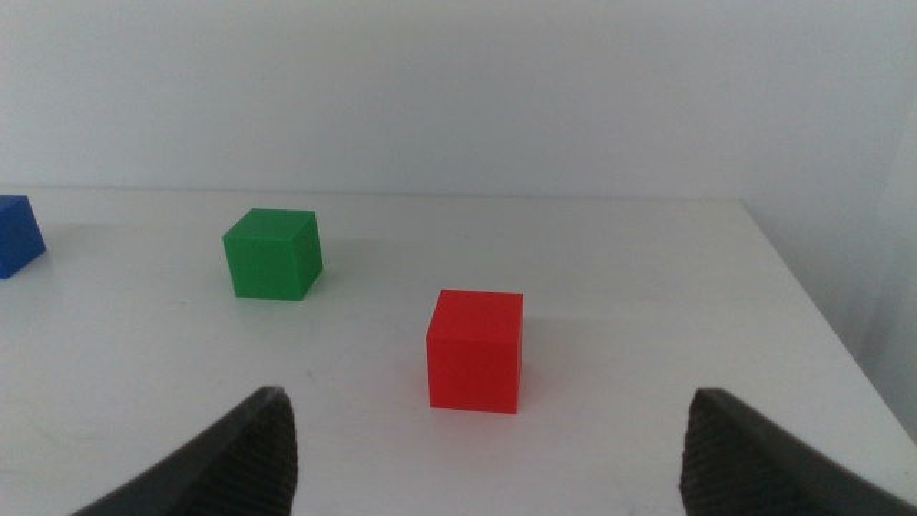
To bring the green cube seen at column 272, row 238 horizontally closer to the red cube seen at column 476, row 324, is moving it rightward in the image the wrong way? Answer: no
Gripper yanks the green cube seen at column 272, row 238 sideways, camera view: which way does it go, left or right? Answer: right
